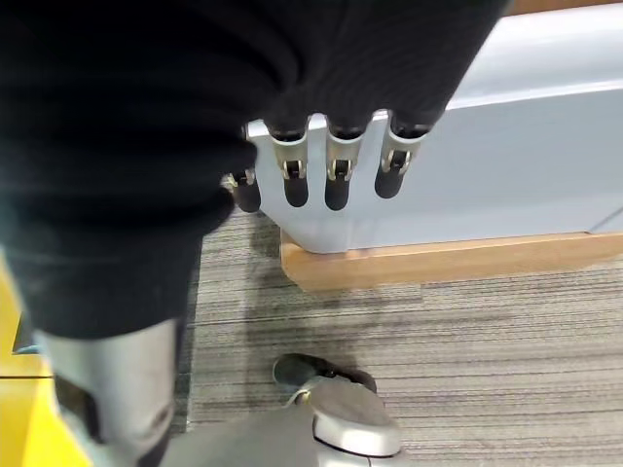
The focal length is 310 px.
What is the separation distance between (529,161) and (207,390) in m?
0.600

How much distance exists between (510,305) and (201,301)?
0.602 m

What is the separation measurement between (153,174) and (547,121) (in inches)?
8.99

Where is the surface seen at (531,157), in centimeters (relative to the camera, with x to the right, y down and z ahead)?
(16.9, -6.6, 22.1)

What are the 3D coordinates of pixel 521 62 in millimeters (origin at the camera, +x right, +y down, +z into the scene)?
(108, -90, 147)

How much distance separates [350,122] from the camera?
3.91 inches

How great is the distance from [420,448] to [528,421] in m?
0.180

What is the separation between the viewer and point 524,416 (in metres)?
0.503

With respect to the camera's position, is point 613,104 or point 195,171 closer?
point 195,171

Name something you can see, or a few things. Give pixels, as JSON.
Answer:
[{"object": "plastic box", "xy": [487, 175]}]

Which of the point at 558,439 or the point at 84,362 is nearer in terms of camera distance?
the point at 84,362

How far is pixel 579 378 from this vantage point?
1.660 feet

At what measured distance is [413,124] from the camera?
0.105 meters

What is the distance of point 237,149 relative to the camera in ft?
0.220

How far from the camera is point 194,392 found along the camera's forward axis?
590 millimetres

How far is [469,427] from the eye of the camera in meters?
0.514

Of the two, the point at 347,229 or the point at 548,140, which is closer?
the point at 548,140

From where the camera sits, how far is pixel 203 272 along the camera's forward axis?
2.178 ft
